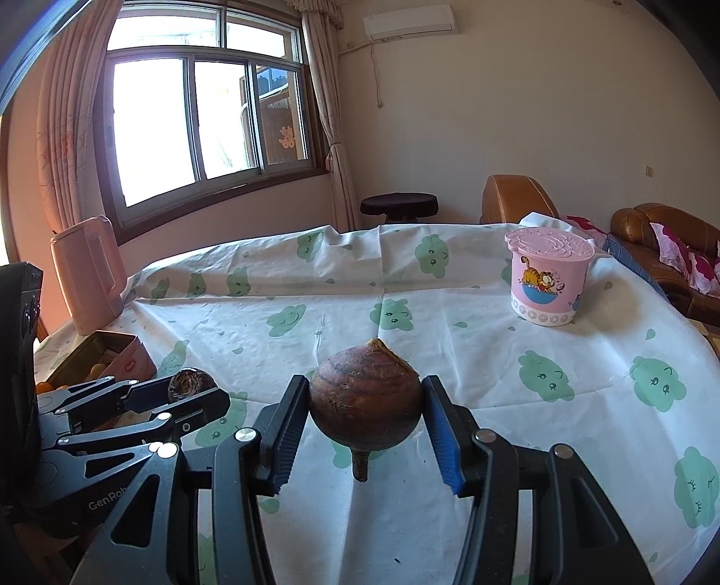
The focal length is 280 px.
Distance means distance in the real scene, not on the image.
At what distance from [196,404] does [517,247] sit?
0.290m

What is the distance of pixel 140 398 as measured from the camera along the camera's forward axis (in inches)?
4.98

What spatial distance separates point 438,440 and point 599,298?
0.287 m

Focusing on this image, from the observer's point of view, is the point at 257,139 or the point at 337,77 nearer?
the point at 257,139

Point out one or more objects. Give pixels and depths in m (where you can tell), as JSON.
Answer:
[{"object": "larger brown bulb-shaped fruit", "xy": [366, 401], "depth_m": 0.094}, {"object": "lid", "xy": [549, 242], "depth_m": 0.236}, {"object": "table", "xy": [450, 288], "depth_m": 0.332}, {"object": "small fruit", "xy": [189, 383], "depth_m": 0.145}, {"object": "pink jug", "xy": [88, 275]}]

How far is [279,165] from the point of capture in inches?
69.87

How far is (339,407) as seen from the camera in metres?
0.095

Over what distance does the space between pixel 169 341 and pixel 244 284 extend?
0.467ft

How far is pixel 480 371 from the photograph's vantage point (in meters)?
0.210

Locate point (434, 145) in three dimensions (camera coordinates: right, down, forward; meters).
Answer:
(0.593, -1.382, 1.966)

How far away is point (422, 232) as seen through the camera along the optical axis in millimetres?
368

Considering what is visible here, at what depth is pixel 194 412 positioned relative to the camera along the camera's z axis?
121mm

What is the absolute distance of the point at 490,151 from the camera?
1796 millimetres

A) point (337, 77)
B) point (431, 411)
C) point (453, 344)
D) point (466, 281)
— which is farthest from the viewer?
point (337, 77)

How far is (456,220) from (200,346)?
2336mm

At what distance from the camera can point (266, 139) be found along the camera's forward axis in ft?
5.395

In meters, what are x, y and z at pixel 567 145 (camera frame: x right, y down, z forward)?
(1.636, -1.320, 1.459)
